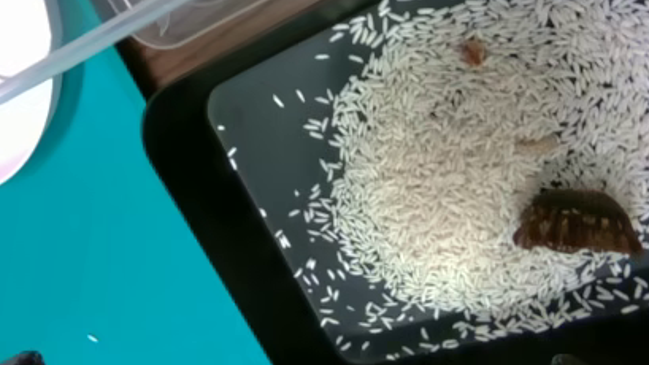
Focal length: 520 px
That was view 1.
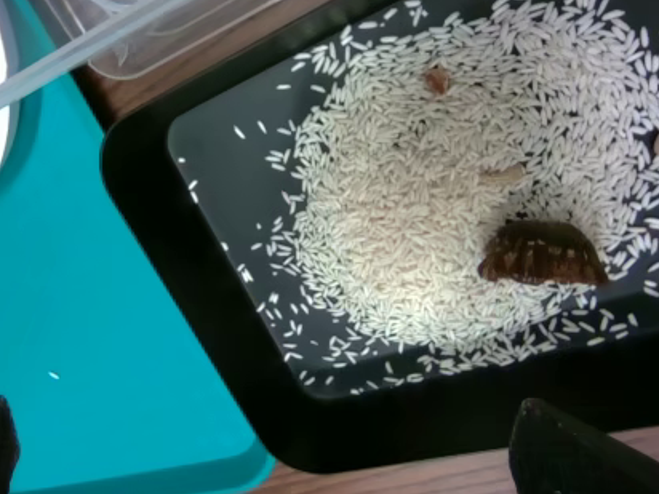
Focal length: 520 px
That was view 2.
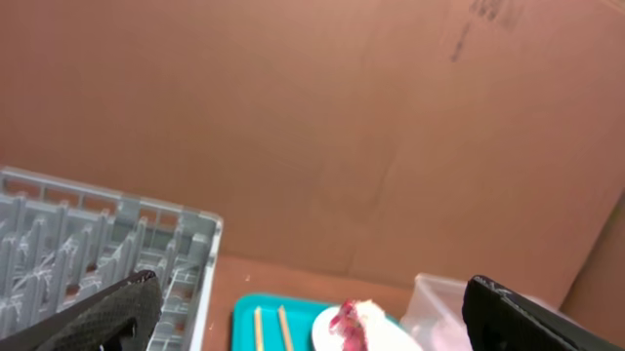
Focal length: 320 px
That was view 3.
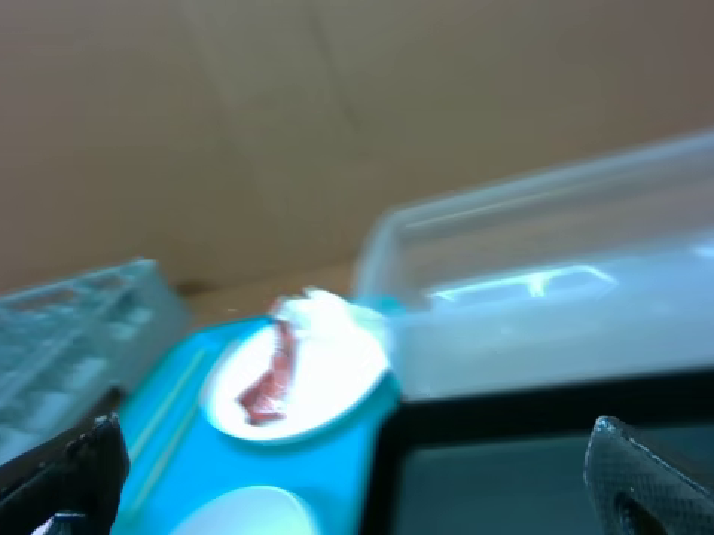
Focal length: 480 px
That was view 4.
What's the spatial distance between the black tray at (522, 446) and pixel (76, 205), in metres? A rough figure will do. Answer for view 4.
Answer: roughly 0.71 m
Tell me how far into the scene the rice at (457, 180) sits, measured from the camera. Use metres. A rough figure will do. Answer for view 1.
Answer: Roughly 0.22 m from the viewpoint.
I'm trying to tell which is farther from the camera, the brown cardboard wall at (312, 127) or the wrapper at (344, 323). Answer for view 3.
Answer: That's the brown cardboard wall.
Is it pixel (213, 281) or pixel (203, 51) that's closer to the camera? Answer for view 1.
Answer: Pixel (203, 51) is nearer the lens.
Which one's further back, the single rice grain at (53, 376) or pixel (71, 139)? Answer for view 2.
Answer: Looks like the single rice grain at (53, 376).
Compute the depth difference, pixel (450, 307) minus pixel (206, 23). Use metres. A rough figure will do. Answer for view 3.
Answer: Around 0.08 m deeper.
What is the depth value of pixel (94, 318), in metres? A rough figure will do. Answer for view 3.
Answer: 0.07 m.
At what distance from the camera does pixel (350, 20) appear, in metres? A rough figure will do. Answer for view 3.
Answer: It's 0.58 m away.
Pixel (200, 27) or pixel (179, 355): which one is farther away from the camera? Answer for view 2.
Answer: It would be pixel (179, 355).
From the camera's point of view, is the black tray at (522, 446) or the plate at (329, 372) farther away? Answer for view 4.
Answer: The plate is deeper.
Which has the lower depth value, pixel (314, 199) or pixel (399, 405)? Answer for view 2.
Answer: Pixel (314, 199) is closer to the camera.
